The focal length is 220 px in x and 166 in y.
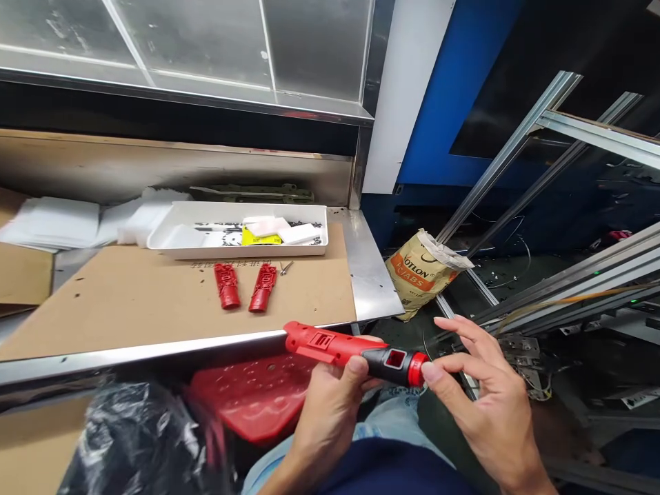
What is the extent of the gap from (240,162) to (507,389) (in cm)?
82.4

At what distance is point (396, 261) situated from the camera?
1095 mm

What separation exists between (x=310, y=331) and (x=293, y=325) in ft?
0.091

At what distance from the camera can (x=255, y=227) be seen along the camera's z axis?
69.9cm

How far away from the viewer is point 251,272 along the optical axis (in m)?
0.625

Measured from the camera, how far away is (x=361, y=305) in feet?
1.796

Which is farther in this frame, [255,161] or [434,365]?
[255,161]

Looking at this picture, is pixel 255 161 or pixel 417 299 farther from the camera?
pixel 417 299

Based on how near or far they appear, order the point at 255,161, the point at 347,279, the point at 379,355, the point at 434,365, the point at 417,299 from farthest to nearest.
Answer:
the point at 417,299
the point at 255,161
the point at 347,279
the point at 379,355
the point at 434,365

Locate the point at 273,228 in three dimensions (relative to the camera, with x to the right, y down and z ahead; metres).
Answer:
(-0.150, -0.071, 0.705)

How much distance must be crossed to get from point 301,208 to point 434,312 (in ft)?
3.541

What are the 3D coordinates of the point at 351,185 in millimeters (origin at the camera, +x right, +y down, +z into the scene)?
(78, -283, 782)

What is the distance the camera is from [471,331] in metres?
0.184

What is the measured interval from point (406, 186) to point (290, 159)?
0.467 m

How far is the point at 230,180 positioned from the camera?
0.754 m

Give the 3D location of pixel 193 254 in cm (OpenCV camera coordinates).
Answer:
(-32.6, 2.1, 68.5)

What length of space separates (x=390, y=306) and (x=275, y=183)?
57.6cm

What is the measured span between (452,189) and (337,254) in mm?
680

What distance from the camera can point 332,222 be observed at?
2.616ft

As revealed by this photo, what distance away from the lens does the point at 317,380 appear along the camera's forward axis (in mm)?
222

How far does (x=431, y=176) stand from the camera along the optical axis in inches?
30.92

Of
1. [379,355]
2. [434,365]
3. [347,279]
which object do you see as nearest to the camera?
[434,365]

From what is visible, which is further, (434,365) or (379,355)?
(379,355)
